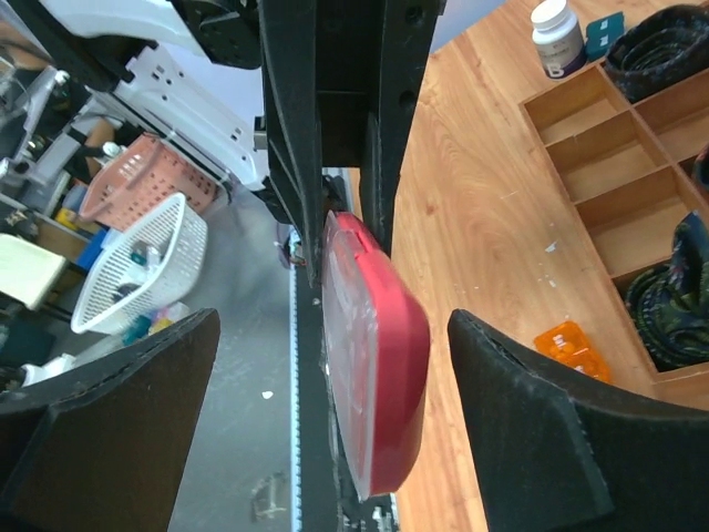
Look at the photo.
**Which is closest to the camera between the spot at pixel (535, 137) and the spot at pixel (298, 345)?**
spot at pixel (535, 137)

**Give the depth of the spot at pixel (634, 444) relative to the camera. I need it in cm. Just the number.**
5.1

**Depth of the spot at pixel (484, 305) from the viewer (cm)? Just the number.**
45.6

